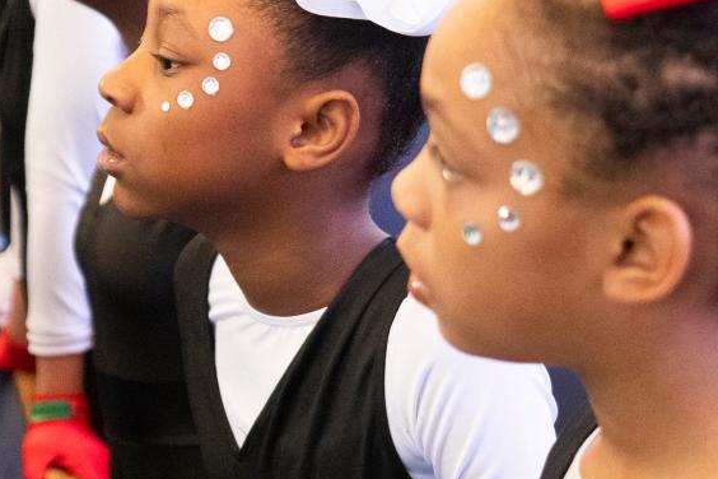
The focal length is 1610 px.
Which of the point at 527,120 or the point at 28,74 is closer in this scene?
the point at 527,120

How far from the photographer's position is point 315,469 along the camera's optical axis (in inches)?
46.5

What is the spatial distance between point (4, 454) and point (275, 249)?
3.23 feet

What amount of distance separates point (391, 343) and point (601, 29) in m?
0.38

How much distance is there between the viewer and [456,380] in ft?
3.51

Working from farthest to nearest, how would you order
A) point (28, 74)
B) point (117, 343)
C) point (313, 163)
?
point (28, 74)
point (117, 343)
point (313, 163)

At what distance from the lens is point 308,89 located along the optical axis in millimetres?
1197

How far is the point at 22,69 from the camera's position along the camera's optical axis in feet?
6.80

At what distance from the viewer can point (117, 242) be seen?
161cm

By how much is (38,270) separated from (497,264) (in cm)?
123

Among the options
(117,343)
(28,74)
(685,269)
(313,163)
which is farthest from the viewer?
(28,74)

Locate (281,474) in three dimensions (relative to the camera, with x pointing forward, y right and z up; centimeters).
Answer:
(121, -6, -18)

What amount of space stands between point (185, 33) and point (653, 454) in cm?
53

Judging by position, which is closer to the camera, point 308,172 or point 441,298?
point 441,298

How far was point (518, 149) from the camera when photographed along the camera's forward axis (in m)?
0.84

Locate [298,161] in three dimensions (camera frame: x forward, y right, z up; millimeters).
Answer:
(1188, -45, 58)

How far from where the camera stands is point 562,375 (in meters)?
1.59

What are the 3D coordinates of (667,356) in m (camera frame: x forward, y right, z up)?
(0.83, 0.16, -0.06)

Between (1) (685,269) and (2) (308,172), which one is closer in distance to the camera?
(1) (685,269)

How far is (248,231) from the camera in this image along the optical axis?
1233 millimetres

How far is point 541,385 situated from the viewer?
3.62 ft

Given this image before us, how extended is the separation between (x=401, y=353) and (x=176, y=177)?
0.74 ft

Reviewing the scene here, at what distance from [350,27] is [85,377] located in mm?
944
